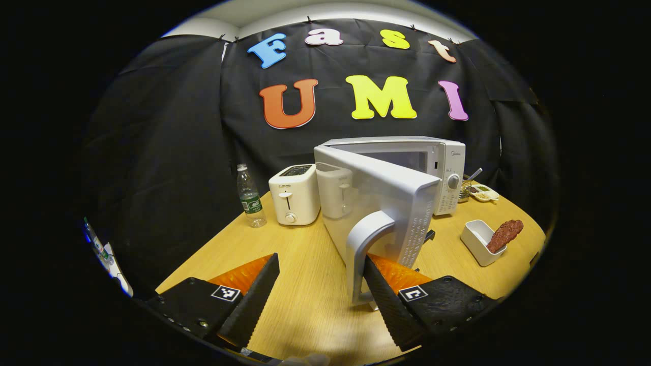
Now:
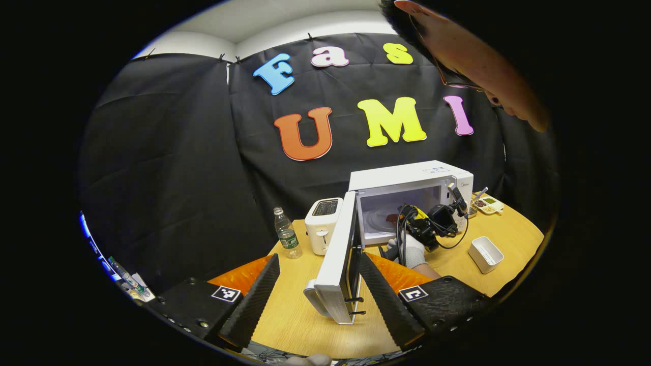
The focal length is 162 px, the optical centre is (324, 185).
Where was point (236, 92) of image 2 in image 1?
[229, 66]
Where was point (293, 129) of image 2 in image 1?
[277, 99]
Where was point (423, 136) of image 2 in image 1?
[413, 114]
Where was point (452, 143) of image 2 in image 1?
[444, 126]
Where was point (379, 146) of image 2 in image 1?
[365, 119]
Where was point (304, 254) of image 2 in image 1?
[268, 223]
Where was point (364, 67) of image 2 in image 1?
[358, 47]
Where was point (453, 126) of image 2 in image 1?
[447, 110]
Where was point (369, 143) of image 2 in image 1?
[354, 115]
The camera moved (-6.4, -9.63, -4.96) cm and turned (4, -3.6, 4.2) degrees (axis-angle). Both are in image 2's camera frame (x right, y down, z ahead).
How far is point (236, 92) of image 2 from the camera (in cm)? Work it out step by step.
Match in image 1: (229, 66)
Lens distortion: too large to triangulate
Estimated depth ≈ 72.7 cm
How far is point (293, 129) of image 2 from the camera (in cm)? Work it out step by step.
Match in image 1: (277, 99)
Lens distortion: too large to triangulate
Estimated depth ≈ 76.5 cm
